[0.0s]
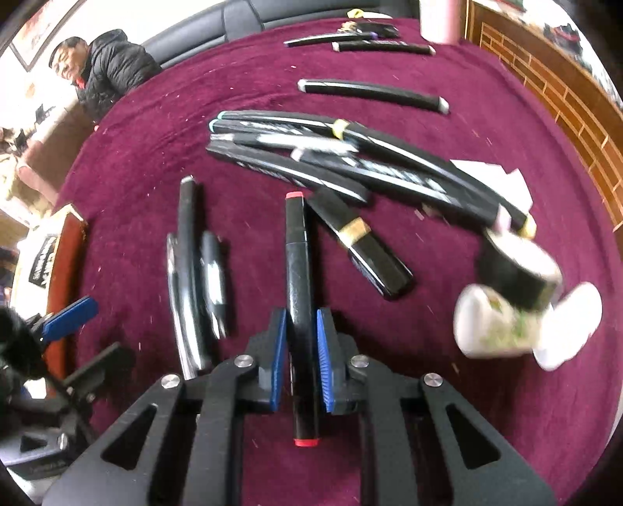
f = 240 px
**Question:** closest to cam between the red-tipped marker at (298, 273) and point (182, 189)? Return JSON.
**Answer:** {"value": "red-tipped marker at (298, 273)"}

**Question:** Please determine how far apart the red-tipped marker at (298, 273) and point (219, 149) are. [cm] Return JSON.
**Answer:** {"value_cm": 13.4}

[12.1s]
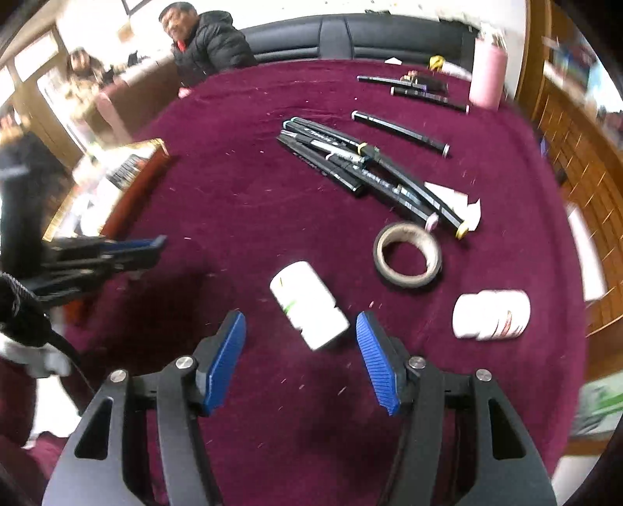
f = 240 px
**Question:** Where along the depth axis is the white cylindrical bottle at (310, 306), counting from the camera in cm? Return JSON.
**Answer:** {"value_cm": 15.8}

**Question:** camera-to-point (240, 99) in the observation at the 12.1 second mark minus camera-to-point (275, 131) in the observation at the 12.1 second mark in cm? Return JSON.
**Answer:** {"value_cm": 9.8}

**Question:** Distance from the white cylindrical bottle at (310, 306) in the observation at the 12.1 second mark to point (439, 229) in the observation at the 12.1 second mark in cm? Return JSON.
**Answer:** {"value_cm": 14.0}

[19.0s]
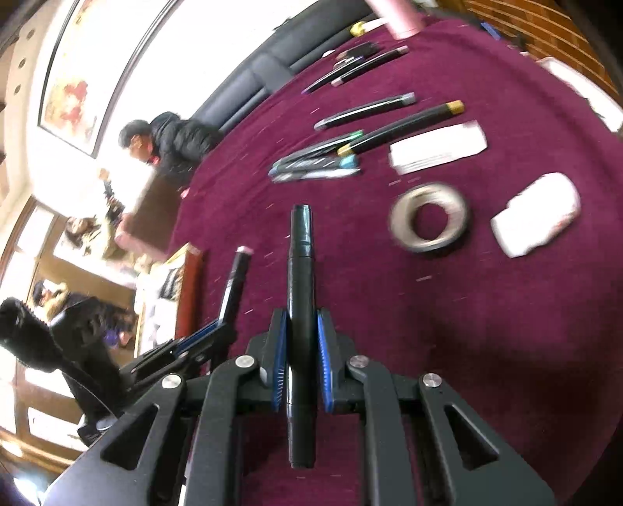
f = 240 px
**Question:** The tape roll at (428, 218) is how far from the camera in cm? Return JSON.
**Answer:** {"value_cm": 16.9}

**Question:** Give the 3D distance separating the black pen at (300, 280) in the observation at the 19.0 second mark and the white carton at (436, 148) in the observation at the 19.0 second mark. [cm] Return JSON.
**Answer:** {"value_cm": 16.9}

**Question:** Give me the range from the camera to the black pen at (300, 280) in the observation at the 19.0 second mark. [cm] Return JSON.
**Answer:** {"value_cm": 12.0}

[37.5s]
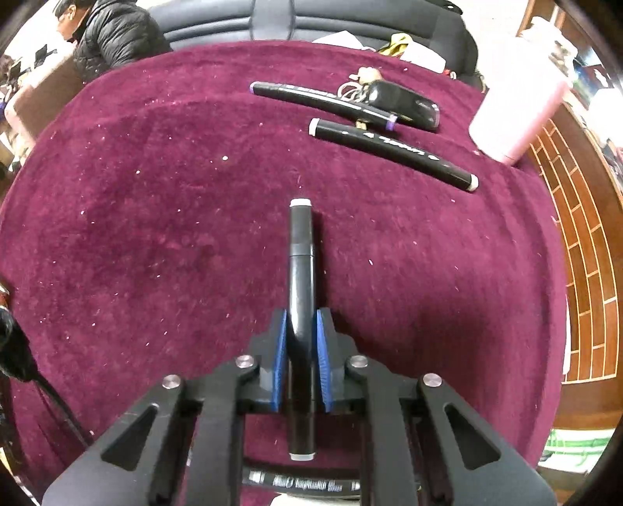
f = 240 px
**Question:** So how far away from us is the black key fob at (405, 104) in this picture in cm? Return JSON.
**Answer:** {"value_cm": 17.1}

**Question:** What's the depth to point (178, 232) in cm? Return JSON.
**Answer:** {"value_cm": 14.7}

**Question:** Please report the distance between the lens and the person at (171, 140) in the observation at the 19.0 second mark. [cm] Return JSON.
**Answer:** {"value_cm": 87.8}

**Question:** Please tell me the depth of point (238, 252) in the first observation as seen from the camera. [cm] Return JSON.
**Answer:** {"value_cm": 15.2}

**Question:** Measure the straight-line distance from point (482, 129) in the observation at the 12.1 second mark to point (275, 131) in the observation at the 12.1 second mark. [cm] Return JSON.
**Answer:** {"value_cm": 33.6}

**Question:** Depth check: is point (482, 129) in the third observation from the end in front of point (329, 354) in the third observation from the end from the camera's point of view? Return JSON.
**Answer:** {"value": false}

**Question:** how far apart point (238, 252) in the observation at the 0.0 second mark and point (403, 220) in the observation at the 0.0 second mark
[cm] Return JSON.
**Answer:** {"value_cm": 10.6}

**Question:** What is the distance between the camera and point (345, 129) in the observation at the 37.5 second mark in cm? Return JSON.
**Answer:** {"value_cm": 16.6}

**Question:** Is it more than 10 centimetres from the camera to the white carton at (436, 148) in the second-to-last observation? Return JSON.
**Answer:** {"value": true}

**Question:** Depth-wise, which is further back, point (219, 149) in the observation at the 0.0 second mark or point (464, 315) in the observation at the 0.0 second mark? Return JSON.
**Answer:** {"value": "point (219, 149) in the observation at the 0.0 second mark"}

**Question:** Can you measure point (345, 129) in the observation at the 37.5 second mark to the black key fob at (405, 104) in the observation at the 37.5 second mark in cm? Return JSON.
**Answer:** {"value_cm": 7.3}

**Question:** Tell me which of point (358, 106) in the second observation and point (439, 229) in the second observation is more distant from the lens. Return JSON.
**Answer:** {"value": "point (358, 106) in the second observation"}

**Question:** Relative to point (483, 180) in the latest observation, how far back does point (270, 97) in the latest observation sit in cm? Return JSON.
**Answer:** {"value_cm": 3.0}

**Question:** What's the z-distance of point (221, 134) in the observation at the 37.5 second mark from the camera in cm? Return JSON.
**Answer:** {"value_cm": 17.9}

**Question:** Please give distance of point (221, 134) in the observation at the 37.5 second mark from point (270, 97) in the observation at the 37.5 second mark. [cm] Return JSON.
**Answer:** {"value_cm": 6.5}

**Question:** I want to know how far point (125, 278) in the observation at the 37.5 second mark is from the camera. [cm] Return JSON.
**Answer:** {"value_cm": 13.5}

